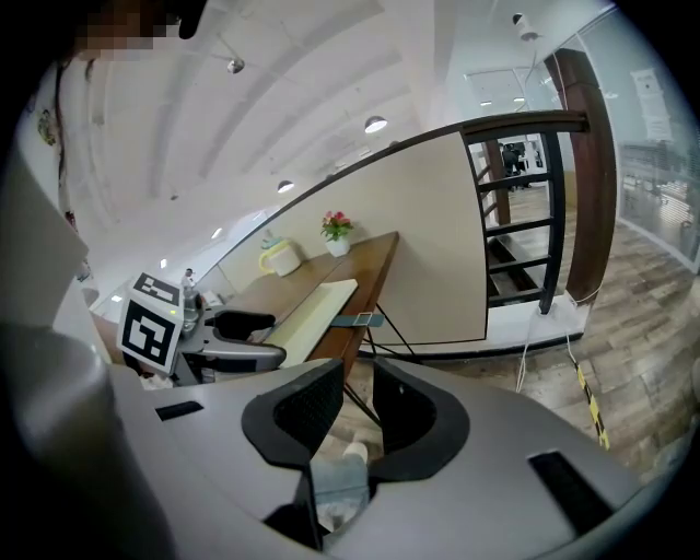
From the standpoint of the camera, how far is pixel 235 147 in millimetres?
2682

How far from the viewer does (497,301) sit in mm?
740

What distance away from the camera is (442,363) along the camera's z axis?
2.596 feet

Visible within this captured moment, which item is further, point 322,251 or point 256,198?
point 256,198

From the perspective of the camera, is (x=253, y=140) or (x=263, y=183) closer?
(x=253, y=140)

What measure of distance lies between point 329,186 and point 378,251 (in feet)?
1.066

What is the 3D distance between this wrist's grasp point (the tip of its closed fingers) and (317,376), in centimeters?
3.0

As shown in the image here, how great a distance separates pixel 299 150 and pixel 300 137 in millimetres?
514

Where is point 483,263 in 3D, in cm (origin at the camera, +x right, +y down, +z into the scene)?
(45.1, -5.2, 51.4)

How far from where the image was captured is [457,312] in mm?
658

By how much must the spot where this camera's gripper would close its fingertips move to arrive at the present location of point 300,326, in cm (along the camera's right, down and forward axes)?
(-9.9, 3.5, 17.4)

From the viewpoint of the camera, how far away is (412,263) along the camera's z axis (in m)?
0.616

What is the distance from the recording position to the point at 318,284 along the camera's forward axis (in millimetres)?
437

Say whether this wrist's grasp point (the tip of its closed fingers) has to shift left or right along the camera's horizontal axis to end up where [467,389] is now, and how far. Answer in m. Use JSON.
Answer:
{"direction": "right", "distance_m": 0.058}

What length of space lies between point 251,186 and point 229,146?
60.08 inches

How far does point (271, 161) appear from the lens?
12.773 ft

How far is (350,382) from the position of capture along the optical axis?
931mm

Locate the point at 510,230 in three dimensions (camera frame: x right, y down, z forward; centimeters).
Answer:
(57.7, -18.1, 48.7)

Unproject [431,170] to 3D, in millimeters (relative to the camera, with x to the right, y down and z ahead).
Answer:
(221, -329, 429)

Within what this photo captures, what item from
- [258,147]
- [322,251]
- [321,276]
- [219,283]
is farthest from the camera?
[258,147]

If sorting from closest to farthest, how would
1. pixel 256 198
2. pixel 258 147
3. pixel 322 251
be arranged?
pixel 322 251 → pixel 258 147 → pixel 256 198

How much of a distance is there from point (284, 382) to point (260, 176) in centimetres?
599.3

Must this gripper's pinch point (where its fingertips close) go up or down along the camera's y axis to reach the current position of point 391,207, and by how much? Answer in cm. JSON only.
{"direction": "up", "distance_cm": 29.5}

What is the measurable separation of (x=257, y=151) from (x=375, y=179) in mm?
4860

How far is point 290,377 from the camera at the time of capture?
3.01 inches

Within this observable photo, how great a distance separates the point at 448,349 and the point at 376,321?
0.761 meters

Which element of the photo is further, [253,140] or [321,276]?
[253,140]
